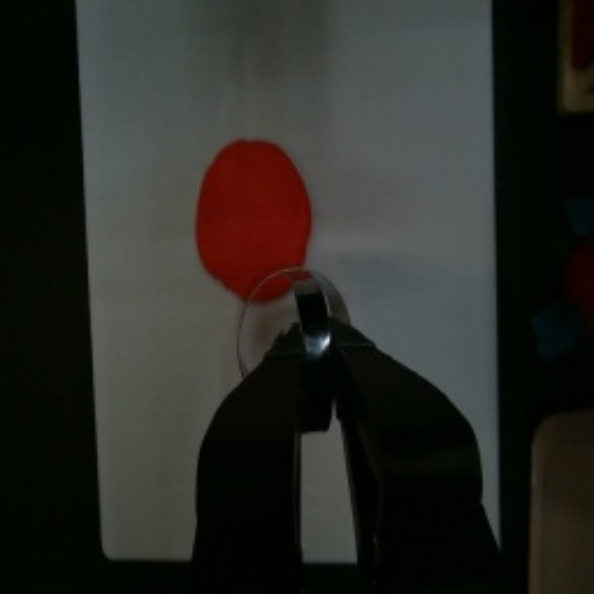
<question>Guess how far the surface at [495, 328] is from the lens. Use cm.</question>
<answer>24.2 cm</answer>
<question>Please report the distance between the lens and the white board at [418, 235]. Use cm.</question>
<answer>24.4 cm</answer>
<question>Could you estimate how far the surface at [479, 98] is from the camera? Use cm.</question>
<answer>23.8 cm</answer>
<question>camera to the surface at [147, 407] distance pls
Use cm.</question>
<answer>26.3 cm</answer>
